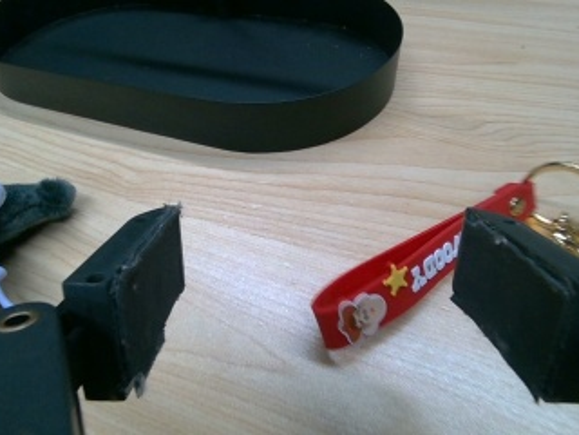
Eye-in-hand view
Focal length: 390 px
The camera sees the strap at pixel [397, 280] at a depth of 12.8 centimeters.
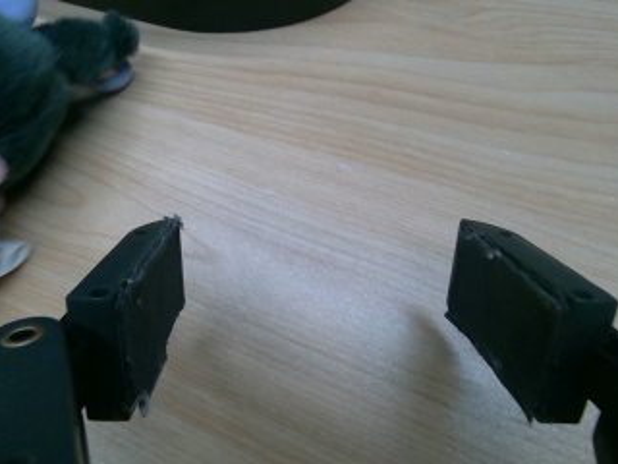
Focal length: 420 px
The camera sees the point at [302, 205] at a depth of 13.1 centimeters.
